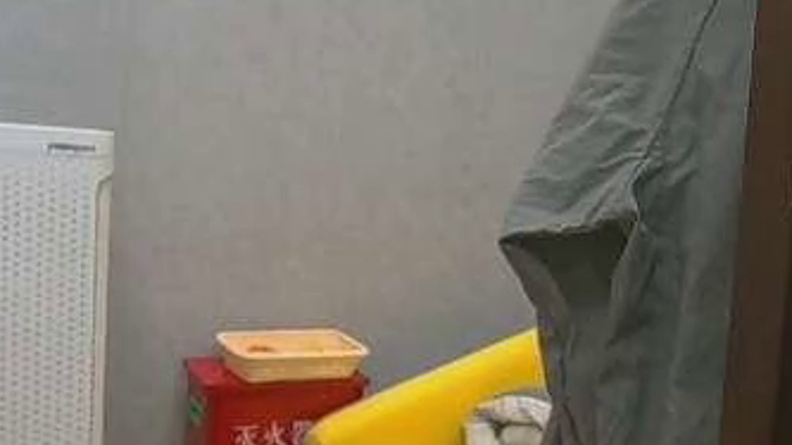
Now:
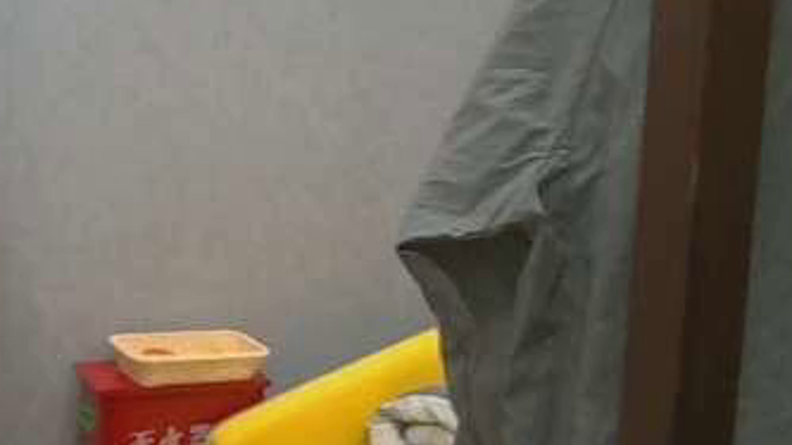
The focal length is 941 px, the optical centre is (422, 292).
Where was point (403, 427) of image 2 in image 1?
[498, 427]
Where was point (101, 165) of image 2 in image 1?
[209, 169]
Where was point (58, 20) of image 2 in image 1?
[171, 30]
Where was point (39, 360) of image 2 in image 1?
[149, 356]
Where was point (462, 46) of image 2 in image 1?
[558, 50]
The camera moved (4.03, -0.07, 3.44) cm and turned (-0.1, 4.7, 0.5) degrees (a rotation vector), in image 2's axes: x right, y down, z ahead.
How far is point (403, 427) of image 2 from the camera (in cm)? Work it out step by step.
Match in image 1: (498, 427)
Lens distortion: small
Corrected for the turn = (498, 427) rotated by (0.1, -4.7, -0.5) degrees = (422, 425)
Parallax in x = 422 - 403 = 19 px
Pixels from centre = 422 - 422 = 0 px
Depth = (focal length * move right - pixels from centre * move ahead) / parallax = (941 * 4.03 - 0 * 3.44) / 19 = (3792.23 - 0) / 19 = 3792.23 / 19 = 199.6 cm
